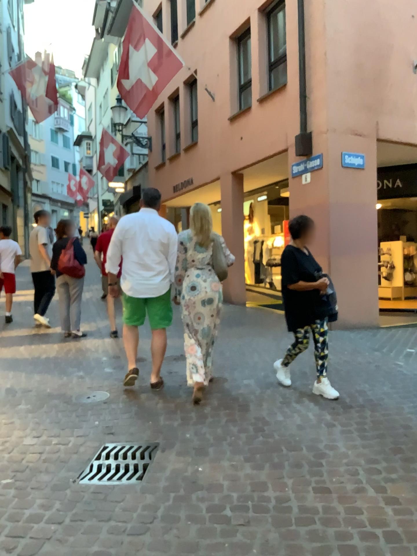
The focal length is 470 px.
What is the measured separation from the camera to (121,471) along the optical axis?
2.62 metres

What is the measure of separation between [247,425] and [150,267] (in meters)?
1.55

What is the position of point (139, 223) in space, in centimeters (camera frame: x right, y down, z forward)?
(-59, -41, 401)

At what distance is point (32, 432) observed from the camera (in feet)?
10.4

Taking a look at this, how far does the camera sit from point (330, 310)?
3855mm

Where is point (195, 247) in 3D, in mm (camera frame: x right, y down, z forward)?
(-106, -212, 4070)

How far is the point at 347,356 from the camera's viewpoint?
4.79 m

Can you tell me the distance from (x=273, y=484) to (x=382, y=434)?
3.13ft

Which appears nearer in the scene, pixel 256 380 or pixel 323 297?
pixel 323 297

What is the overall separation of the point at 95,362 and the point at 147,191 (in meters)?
1.92

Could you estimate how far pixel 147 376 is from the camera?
162 inches

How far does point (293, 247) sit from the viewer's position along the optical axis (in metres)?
3.83

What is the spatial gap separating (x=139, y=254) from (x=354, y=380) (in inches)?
85.2

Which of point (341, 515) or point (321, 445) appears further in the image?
point (321, 445)

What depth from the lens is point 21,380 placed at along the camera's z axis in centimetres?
426

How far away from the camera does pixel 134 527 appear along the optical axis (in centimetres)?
212

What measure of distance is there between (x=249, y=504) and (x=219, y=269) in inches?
85.1

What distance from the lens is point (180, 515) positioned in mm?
2201

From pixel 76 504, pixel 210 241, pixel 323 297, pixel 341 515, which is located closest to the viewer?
pixel 341 515

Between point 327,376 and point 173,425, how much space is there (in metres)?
1.62

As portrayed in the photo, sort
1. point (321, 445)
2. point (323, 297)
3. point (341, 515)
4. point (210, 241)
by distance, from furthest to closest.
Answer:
point (210, 241) > point (323, 297) > point (321, 445) > point (341, 515)

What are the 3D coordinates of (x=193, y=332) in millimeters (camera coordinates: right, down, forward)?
(-123, 519, 4012)
